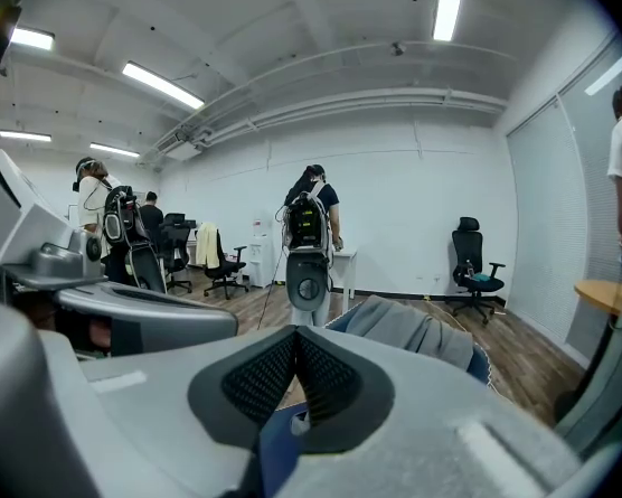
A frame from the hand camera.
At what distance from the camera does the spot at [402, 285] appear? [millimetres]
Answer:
2269
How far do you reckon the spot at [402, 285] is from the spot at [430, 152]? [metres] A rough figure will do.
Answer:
1.94
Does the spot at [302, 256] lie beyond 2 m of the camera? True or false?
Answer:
False
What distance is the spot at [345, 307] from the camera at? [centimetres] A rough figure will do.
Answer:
166
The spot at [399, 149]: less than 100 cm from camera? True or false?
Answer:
False
